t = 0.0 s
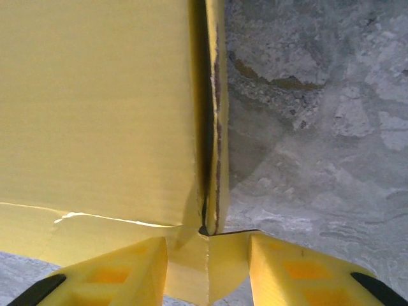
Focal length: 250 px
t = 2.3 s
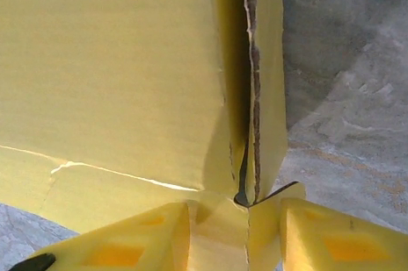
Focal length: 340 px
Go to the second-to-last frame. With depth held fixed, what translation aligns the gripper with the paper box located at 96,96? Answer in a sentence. To point right at the paper box located at 96,96, I need to shift 4.6 centimetres to the left and 5.0 centimetres up.
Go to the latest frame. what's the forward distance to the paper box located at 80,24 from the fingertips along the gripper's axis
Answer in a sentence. The approach depth from the fingertips to the paper box located at 80,24 is about 3.0 centimetres.
